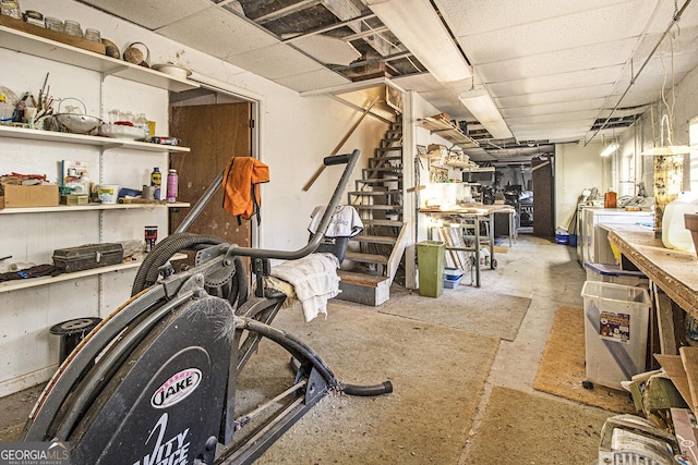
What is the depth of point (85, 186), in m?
2.355
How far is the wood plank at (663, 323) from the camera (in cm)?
183.1
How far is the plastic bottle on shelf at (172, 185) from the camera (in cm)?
277.9
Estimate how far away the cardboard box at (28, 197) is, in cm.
200.8
